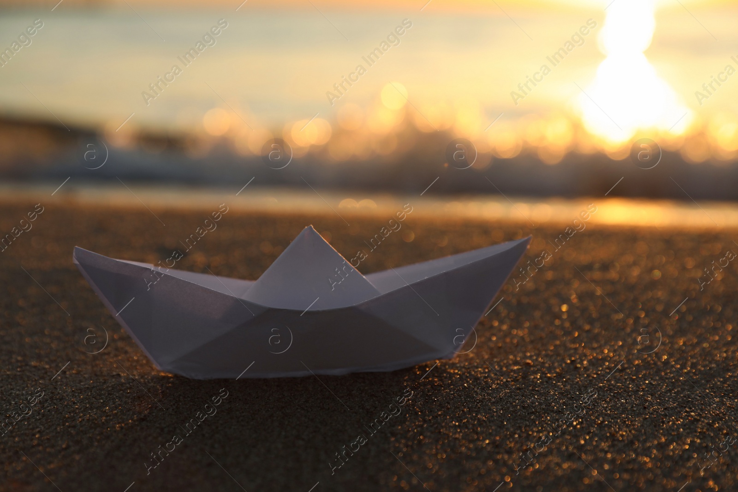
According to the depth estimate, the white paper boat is forty centimetres from the camera.
